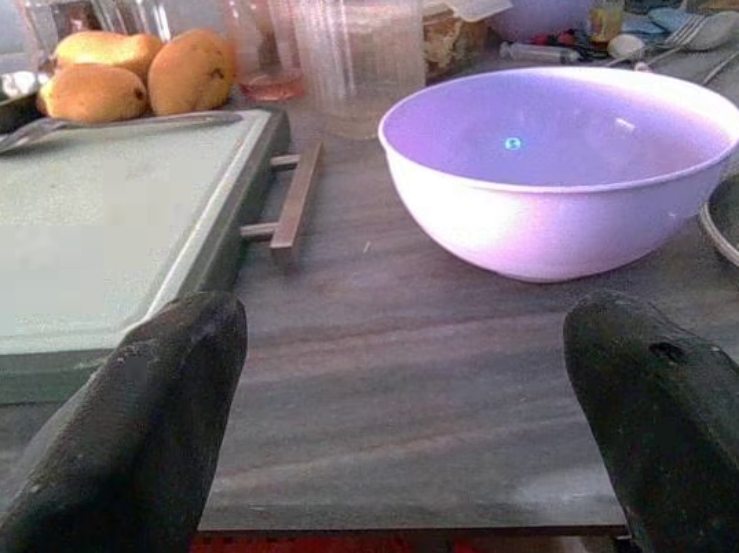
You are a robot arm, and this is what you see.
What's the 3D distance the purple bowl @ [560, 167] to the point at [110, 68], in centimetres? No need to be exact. About 37 centimetres, straight-line.
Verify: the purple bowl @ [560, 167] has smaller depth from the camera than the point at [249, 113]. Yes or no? yes
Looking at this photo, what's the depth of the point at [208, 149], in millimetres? Somewhere near 361 millimetres.
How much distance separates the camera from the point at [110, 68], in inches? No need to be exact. Approximately 18 inches.
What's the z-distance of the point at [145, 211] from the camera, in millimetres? The camera is 291 millimetres from the point at [145, 211].
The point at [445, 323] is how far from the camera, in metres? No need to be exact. The point at [445, 323] sits about 0.22 metres away.
